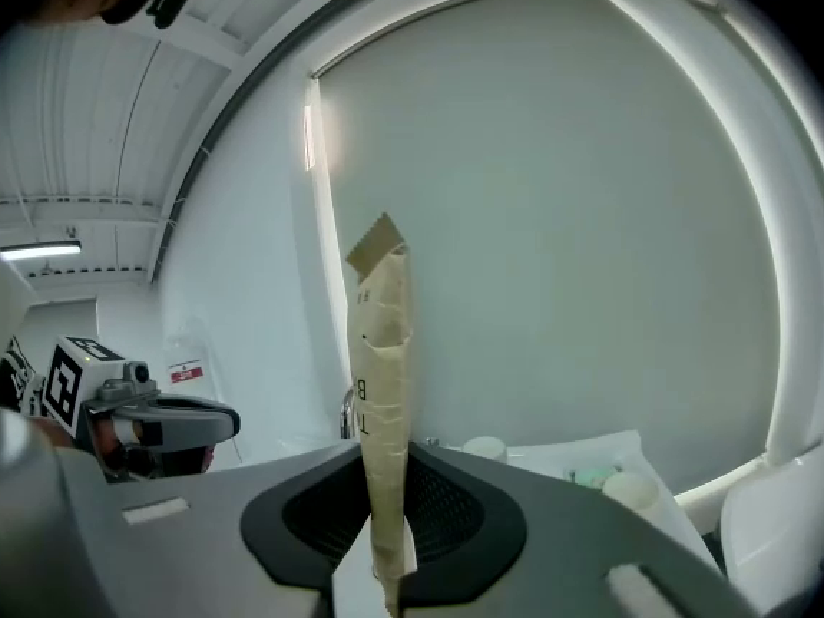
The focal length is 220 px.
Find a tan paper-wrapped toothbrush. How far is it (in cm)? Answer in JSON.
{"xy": [379, 364], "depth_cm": 7.4}
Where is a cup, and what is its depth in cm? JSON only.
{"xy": [480, 446], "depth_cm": 35.8}
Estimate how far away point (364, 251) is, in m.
0.072
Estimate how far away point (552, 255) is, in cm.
43.2
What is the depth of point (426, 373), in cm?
61.6
